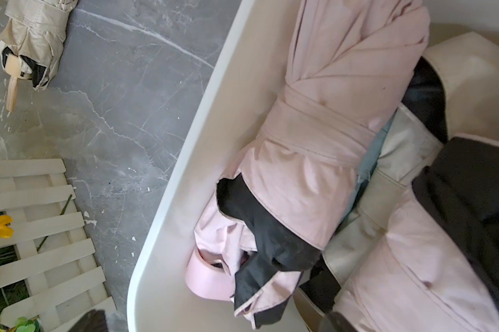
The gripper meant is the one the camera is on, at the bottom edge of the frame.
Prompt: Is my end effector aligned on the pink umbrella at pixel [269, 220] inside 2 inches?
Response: yes

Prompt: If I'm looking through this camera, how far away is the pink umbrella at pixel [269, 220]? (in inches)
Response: 5.6

